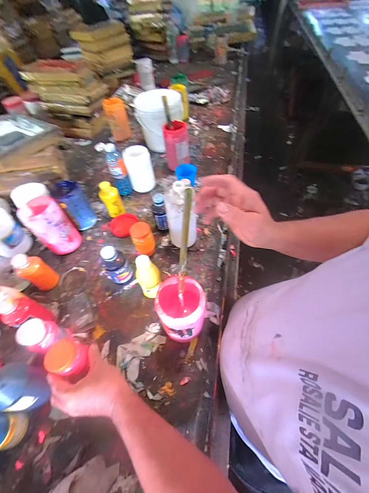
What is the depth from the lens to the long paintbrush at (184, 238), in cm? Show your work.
Edges: (190, 186), (181, 303)
Real size across the line of sight ≈ 20.4 cm
Size in the image = √((190 − 181)² + (303 − 186)²) = 117 px
Focal length ≈ 210 px
Depth = focal length × real size / size in the image = 210 × 20.4 / 117 = 36.6 cm
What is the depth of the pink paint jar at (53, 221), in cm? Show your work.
Edges: (30, 200), (73, 251)
Real size across the line of sight ≈ 20.3 cm
Size in the image = √((73 − 30)² + (251 − 200)²) = 67 px
Depth = focal length × real size / size in the image = 210 × 20.3 / 67 = 63.6 cm
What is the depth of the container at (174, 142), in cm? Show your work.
Edges: (174, 119), (180, 165)
Real size across the line of sight ≈ 18.2 cm
Size in the image = √((180 − 174)² + (165 − 119)²) = 46 px
Depth = focal length × real size / size in the image = 210 × 18.2 / 46 = 83.1 cm
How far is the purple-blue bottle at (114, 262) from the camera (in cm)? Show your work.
Edges: (103, 247), (128, 284)
Real size across the line of sight ≈ 11.8 cm
Size in the image = √((128 − 103)² + (284 − 247)²) = 45 px
Depth = focal length × real size / size in the image = 210 × 11.8 / 45 = 55.1 cm
